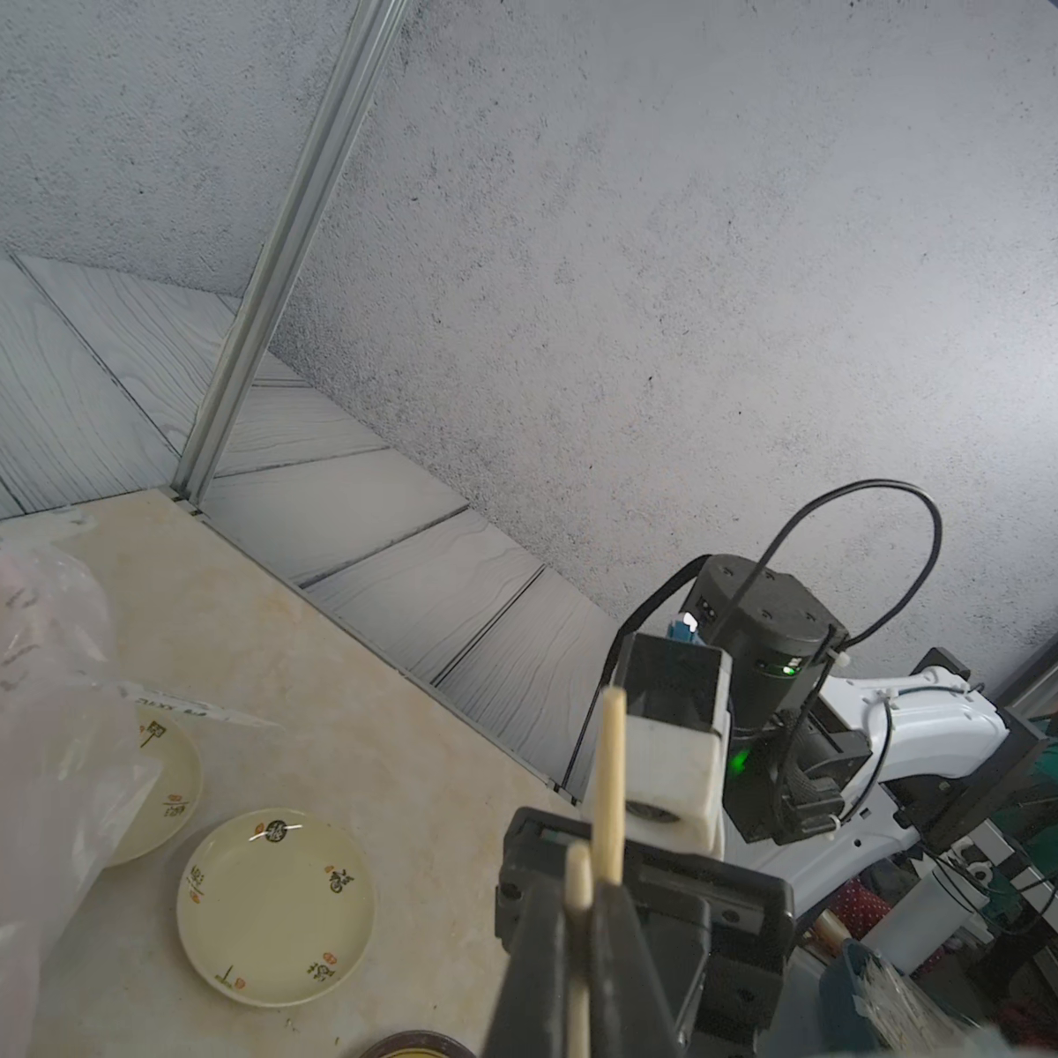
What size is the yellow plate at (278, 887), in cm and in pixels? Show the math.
Physical span ≈ 14.9 cm
Edge pixels: (176, 907), (375, 907)
Span in pixels = 375 − 176 = 199 px
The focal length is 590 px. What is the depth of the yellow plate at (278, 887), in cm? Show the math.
Depth = focal length × physical span ÷ span in pixels = 590 × 14.9 ÷ 199 = 44.2 cm
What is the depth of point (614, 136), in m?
0.623
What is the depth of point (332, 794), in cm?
57.4
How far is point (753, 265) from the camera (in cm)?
63.6
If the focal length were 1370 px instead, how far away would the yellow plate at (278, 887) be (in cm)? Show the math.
Depth = focal length × physical span ÷ span in pixels = 1370 × 14.9 ÷ 199 = 102.6 cm
